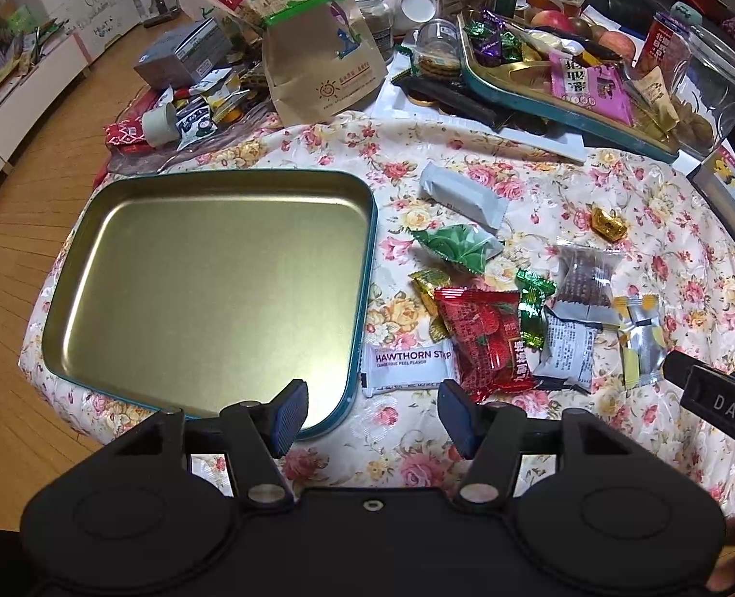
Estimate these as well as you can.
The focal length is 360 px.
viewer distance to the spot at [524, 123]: 33 cm.
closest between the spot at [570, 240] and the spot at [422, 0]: The spot at [570, 240].
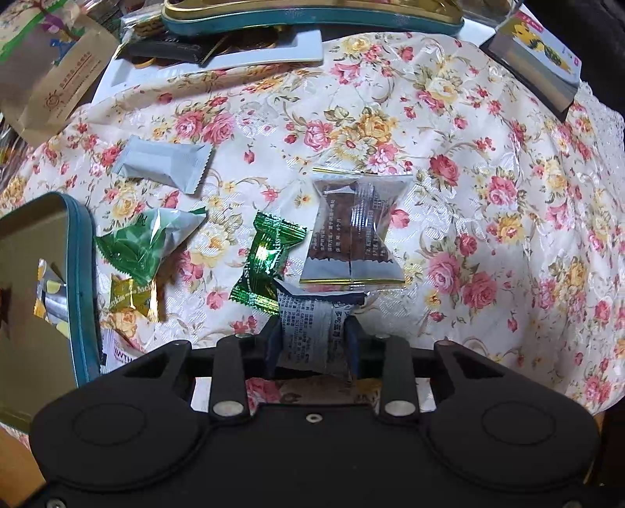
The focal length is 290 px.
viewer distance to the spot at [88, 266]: 17 cm.
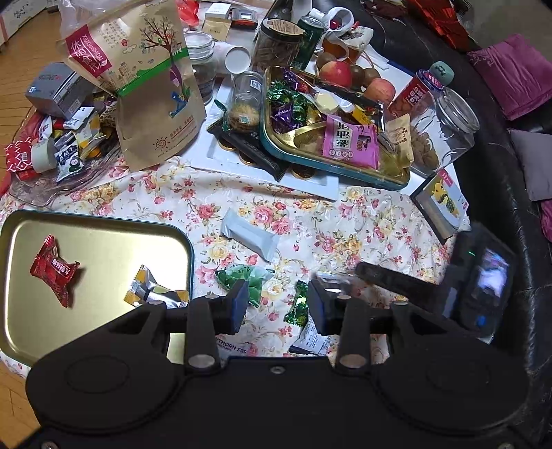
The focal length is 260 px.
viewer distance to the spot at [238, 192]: 36 cm.
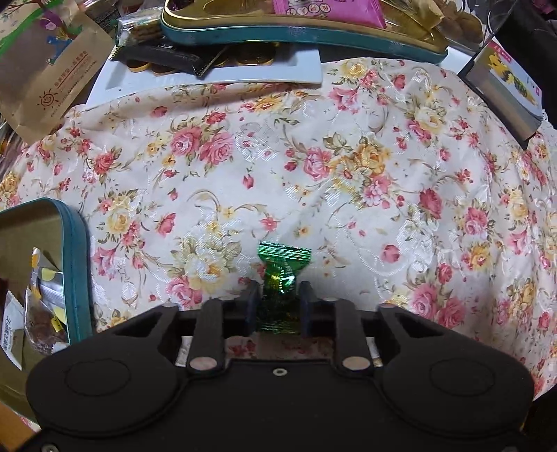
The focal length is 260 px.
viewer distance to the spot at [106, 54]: 19 cm.
